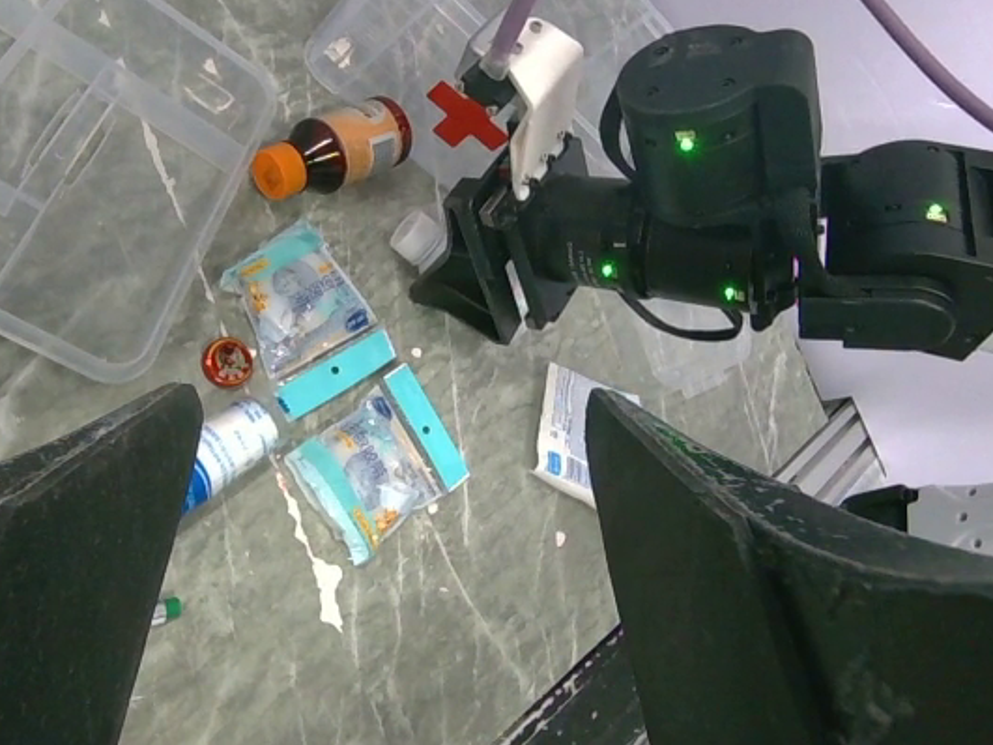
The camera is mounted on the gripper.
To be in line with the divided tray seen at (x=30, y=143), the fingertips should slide 19.4 cm to the left.
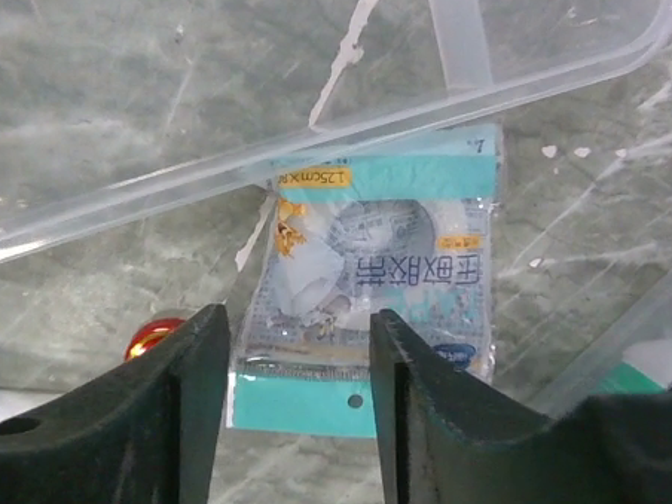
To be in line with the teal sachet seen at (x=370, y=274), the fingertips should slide 1.7 cm to the right.
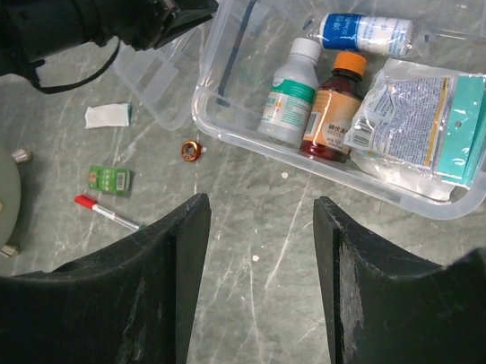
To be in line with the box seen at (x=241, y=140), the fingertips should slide 2.2 cm to the left.
